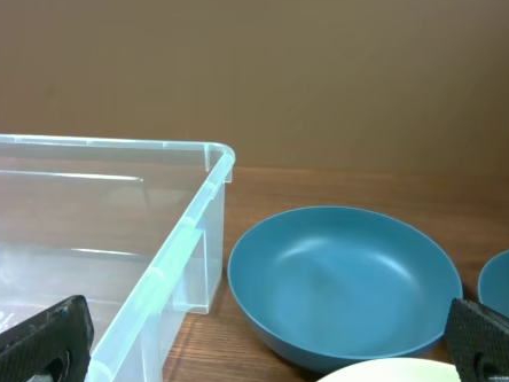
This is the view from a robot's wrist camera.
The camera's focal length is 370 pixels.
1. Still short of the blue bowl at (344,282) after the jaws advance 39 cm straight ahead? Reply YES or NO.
NO
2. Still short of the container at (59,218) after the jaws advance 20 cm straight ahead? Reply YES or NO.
YES
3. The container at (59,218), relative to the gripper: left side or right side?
Left
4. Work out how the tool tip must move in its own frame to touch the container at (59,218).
24.2 cm to the left, 13.6 cm down, 27.6 cm forward
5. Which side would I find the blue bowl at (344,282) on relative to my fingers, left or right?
Right
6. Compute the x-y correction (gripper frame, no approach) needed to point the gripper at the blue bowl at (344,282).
6.5 cm to the right, 18.1 cm down
